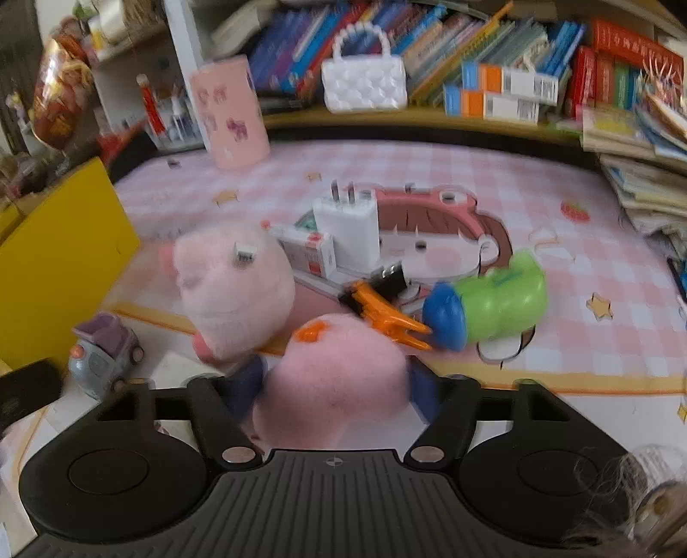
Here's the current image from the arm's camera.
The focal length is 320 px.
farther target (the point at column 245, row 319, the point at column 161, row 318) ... The point at column 161, row 318
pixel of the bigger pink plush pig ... column 234, row 292
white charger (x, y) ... column 348, row 228
